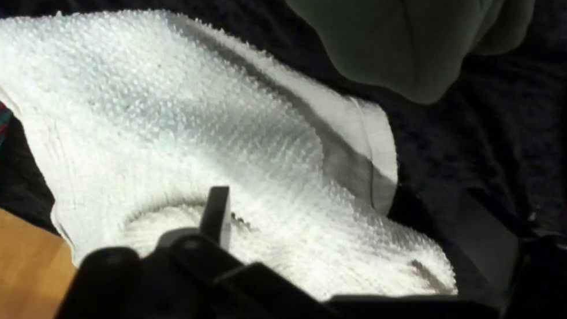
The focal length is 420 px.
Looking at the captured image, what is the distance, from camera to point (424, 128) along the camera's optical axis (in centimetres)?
22.7

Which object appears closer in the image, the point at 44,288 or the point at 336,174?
the point at 336,174

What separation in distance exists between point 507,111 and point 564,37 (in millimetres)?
40

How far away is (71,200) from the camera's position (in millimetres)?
290

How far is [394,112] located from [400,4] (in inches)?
2.70

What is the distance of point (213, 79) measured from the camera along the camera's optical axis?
197 millimetres

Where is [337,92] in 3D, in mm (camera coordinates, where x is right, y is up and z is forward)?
(28, 35, 221)

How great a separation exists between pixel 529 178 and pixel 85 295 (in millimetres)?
224

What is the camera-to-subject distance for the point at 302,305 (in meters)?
0.09

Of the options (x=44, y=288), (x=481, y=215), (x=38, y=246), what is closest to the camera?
(x=481, y=215)

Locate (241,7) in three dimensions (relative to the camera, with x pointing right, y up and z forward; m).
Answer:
(-0.020, 0.073, 0.202)

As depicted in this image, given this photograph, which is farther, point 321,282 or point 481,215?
point 321,282

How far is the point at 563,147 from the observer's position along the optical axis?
0.22 meters

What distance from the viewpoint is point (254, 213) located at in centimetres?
19.7

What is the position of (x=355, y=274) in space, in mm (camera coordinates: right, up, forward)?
(37, -59, 223)

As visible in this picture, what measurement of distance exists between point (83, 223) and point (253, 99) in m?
0.18

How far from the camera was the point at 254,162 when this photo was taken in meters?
0.19

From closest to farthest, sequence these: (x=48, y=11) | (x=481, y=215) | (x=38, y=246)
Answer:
(x=481, y=215) → (x=48, y=11) → (x=38, y=246)

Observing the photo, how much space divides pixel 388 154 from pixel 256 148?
0.268 ft

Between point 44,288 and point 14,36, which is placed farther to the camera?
point 44,288

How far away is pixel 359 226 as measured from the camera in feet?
0.66

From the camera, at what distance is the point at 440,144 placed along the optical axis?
0.23m

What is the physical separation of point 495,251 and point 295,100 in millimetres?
116
